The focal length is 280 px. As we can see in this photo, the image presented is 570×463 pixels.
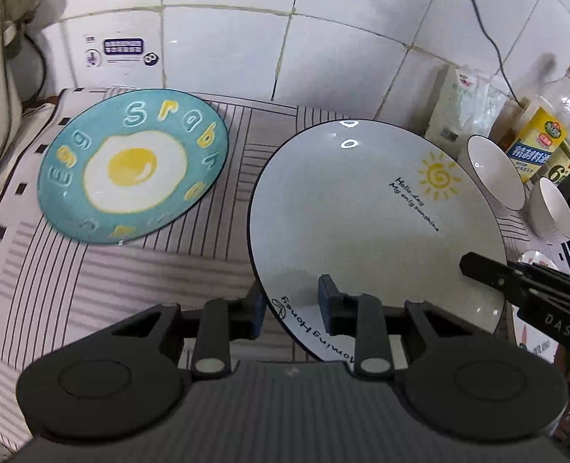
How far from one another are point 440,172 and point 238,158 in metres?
0.183

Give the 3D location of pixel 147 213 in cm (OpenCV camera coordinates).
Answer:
(-11.1, -1.3, 21.2)

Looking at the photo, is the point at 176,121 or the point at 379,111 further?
the point at 379,111

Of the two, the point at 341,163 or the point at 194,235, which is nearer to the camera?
the point at 341,163

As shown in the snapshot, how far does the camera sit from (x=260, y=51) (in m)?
0.259

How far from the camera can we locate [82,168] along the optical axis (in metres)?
0.211

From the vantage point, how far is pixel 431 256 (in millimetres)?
188

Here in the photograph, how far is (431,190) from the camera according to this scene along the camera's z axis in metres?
0.198

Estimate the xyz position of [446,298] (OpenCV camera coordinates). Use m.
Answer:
(0.110, 0.047, 0.170)

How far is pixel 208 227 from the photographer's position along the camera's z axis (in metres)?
0.224

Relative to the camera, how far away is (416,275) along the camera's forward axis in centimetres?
18.1

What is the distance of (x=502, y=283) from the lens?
14.6 centimetres

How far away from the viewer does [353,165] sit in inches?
7.36

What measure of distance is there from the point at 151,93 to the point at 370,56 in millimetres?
236

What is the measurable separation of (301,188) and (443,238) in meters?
0.118

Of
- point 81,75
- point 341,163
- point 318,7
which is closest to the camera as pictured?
point 341,163

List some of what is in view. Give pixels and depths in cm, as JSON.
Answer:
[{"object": "sun plate", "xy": [370, 219], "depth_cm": 18.5}, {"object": "cloth", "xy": [98, 287], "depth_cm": 17.7}, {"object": "egg plate", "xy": [133, 166], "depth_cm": 22.9}]

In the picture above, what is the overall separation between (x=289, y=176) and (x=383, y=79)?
8.62 inches
